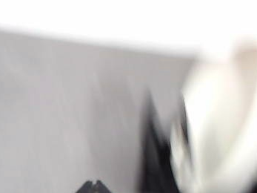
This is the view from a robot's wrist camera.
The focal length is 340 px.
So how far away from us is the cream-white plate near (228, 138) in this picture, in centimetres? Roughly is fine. The depth is 41 cm.
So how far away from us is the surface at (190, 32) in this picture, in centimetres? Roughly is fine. The depth is 76 cm.
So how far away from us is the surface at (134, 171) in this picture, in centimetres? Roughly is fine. The depth is 47 cm.
